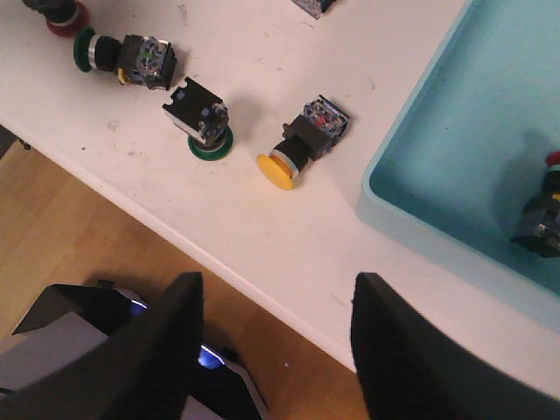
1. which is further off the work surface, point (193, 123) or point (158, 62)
Point (193, 123)
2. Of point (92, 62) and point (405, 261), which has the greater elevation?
Point (92, 62)
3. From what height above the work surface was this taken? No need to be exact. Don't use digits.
Thirty-five centimetres
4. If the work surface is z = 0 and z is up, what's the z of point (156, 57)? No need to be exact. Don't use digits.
Three centimetres
